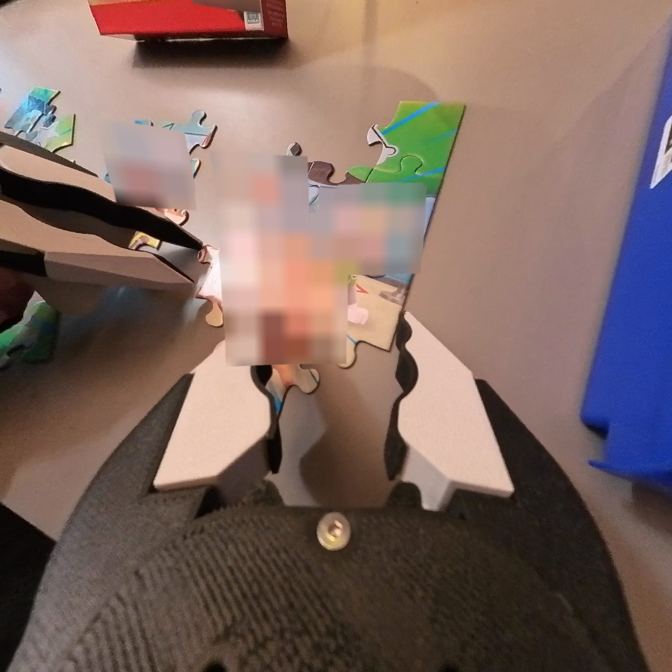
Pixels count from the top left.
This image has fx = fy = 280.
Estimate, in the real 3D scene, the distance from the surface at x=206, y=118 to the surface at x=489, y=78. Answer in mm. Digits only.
216
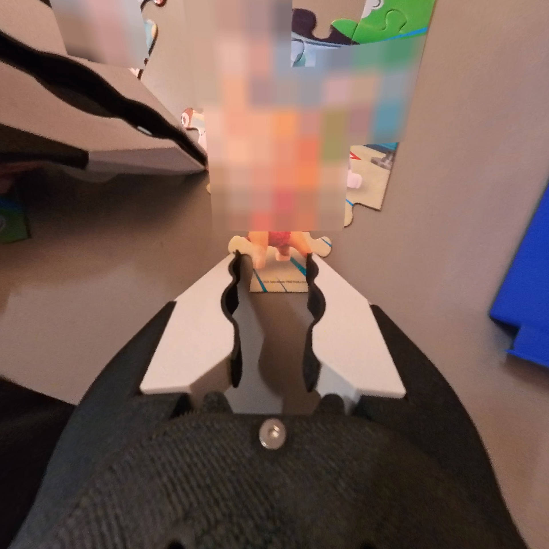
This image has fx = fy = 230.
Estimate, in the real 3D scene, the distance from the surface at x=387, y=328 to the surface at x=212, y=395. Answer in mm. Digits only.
61
